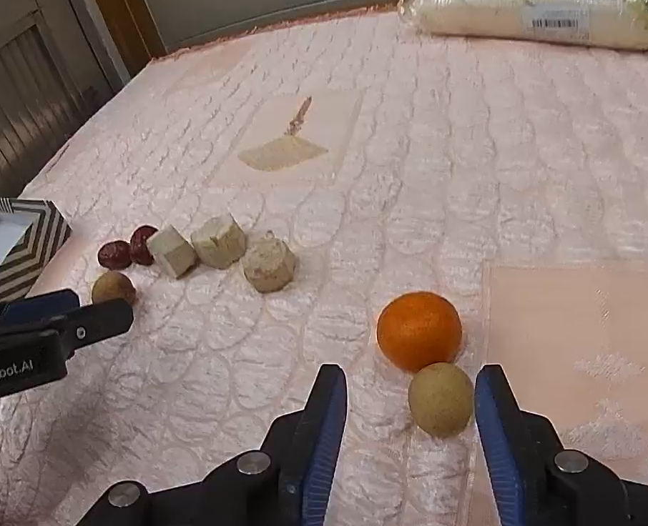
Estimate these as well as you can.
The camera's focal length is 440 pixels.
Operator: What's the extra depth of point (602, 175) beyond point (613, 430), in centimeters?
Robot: Around 8.3 centimeters.
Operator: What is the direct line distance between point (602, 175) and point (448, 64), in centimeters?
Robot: Around 19.2 centimeters.
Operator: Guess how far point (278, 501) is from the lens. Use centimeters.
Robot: Around 7.2 centimeters.
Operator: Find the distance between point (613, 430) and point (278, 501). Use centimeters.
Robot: Around 12.2 centimeters.
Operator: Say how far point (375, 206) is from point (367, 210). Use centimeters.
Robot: Around 0.5 centimeters.
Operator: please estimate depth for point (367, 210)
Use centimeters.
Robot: Around 24.2 centimeters.
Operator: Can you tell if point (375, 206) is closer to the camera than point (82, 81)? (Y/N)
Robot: Y.
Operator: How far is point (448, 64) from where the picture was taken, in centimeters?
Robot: Around 34.4 centimeters.
